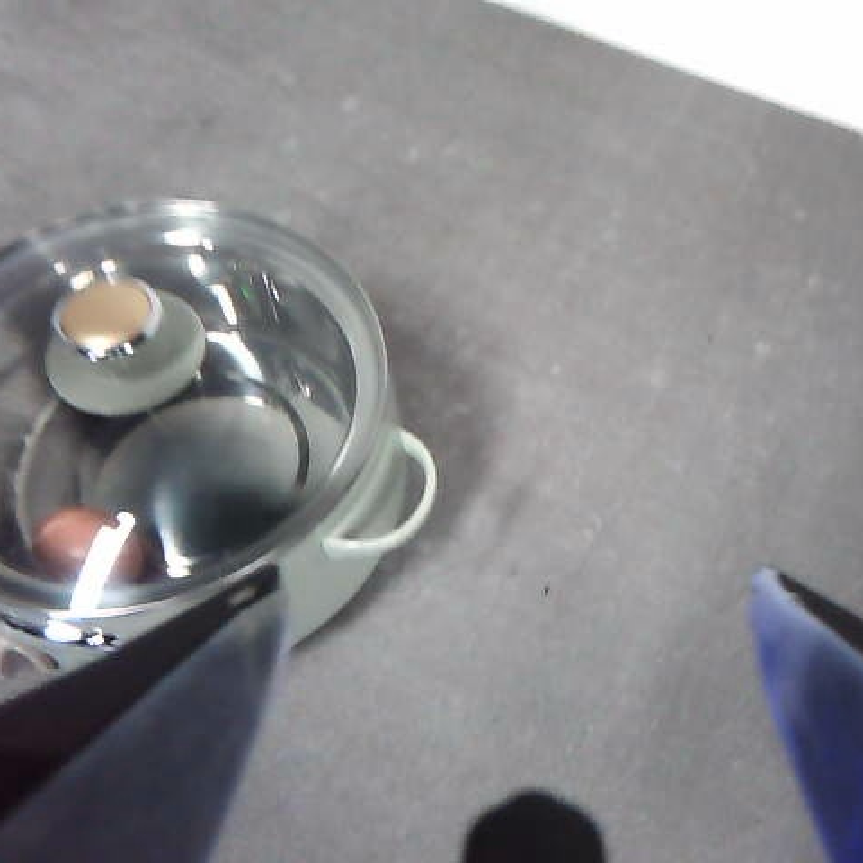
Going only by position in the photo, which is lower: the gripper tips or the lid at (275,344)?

the gripper tips

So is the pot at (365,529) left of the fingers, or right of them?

left

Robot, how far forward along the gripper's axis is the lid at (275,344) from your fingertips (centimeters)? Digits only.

37.3

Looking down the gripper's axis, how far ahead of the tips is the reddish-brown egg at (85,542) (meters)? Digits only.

0.254

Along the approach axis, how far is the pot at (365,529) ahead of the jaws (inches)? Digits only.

9.6

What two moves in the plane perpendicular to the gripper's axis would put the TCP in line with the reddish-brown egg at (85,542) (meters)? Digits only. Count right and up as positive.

[-0.223, -0.133]

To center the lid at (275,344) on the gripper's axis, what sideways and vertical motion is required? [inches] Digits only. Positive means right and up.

[-5.9, -2.4]

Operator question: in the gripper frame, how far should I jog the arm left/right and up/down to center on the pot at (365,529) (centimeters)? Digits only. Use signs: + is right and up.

[-7.7, -12.1]

